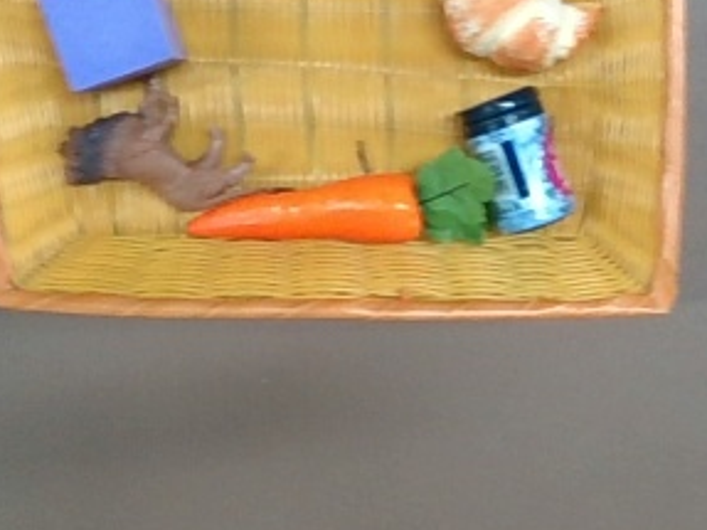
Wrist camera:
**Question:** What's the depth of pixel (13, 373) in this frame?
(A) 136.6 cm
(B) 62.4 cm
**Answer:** B

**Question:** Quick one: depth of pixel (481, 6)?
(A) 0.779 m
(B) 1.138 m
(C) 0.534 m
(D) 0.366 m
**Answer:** C

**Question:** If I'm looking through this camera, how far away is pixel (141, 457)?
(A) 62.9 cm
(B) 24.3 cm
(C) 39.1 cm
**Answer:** A

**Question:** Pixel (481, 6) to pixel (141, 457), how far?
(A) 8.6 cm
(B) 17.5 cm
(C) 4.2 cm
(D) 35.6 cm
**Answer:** D

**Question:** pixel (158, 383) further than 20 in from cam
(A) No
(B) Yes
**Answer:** B

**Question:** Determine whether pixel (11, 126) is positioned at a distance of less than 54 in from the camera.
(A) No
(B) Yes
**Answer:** B

